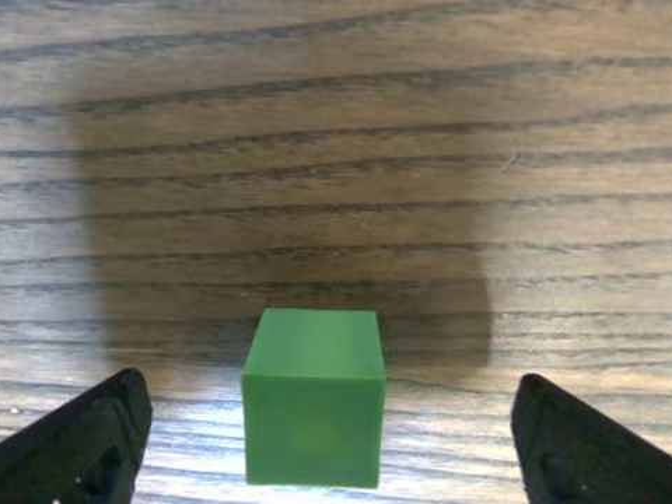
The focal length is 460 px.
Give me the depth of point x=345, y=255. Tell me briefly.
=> Point x=345, y=255 sits 4.1 in from the camera.
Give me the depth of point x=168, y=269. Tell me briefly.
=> Point x=168, y=269 sits 4.1 in from the camera.
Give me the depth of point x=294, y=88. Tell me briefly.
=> Point x=294, y=88 sits 3.7 in from the camera.
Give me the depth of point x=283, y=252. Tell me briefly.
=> Point x=283, y=252 sits 4.1 in from the camera.
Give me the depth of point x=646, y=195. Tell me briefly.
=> Point x=646, y=195 sits 3.9 in from the camera.
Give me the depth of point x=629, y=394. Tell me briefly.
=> Point x=629, y=394 sits 4.5 in from the camera.
